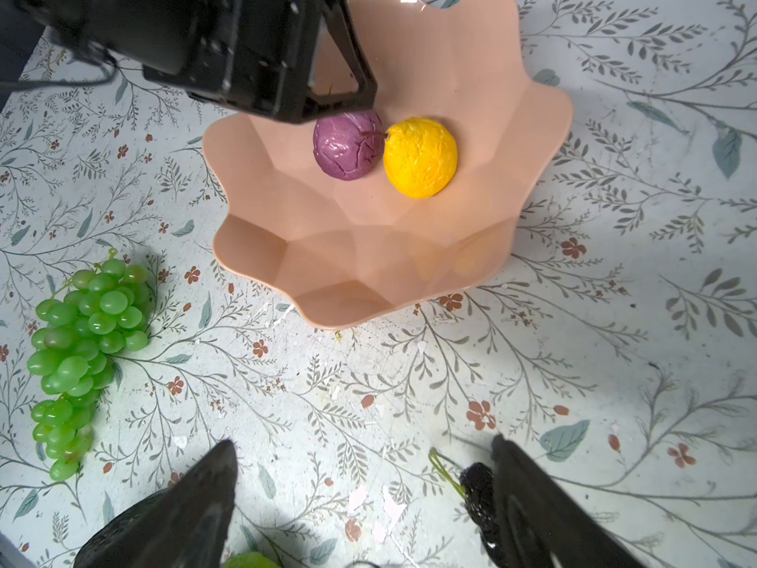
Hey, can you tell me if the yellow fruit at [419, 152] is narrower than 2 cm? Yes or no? No.
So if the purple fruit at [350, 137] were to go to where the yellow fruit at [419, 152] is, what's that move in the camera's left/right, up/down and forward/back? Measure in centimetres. 4.8 cm to the right, 1.6 cm down, 1.6 cm back.
